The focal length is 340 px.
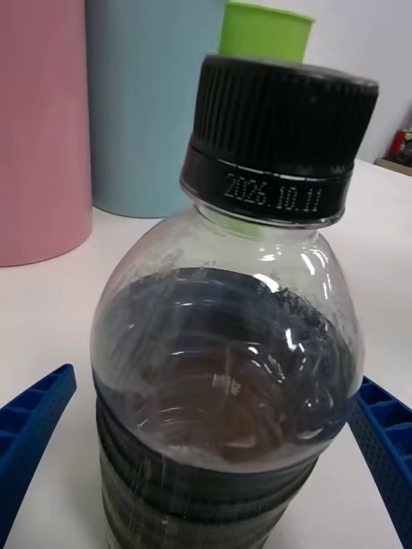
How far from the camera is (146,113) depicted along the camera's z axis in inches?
13.02

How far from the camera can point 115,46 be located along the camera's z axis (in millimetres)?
295

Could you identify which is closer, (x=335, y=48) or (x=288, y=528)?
(x=288, y=528)

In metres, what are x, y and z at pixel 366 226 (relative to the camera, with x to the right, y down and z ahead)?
(0.228, -0.071, 0.473)

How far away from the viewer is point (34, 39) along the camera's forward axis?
0.218 m

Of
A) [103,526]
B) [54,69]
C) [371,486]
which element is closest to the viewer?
[103,526]

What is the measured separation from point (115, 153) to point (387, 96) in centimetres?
103.4

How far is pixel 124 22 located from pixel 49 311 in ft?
0.817

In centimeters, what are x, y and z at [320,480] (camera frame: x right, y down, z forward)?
(6.2, 10.9, 17.8)

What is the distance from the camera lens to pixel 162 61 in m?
0.306

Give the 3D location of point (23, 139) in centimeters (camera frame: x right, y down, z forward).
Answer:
(-13.3, -10.1, 24.6)

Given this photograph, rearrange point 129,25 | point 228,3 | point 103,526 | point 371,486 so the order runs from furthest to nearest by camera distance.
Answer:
point 228,3, point 129,25, point 371,486, point 103,526

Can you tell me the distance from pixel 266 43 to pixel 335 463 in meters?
0.432

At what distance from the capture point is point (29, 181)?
26.4 centimetres

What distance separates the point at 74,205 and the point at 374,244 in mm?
358

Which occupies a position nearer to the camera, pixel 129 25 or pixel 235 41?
pixel 129 25

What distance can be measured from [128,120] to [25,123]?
4.55 inches

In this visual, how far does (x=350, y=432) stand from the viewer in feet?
0.662

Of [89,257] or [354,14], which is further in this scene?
[354,14]

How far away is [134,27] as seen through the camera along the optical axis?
0.935ft

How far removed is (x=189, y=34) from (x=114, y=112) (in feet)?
0.323

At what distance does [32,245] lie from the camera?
294 mm

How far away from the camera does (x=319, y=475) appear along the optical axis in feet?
0.591
